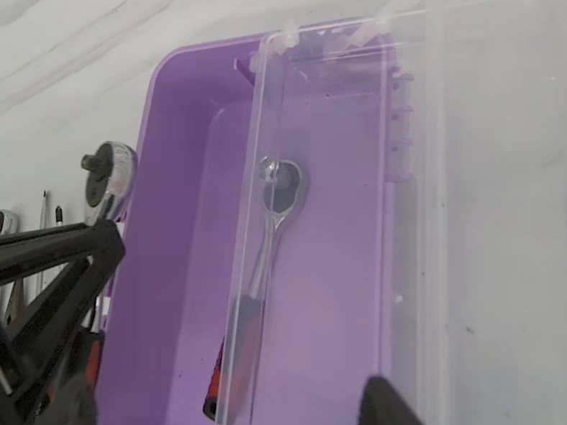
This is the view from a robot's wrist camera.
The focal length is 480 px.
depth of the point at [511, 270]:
27.1 cm
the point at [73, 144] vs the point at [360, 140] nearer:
the point at [360, 140]
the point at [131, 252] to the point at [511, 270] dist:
20.7 cm
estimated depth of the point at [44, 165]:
42.6 cm
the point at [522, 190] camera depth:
27.6 cm
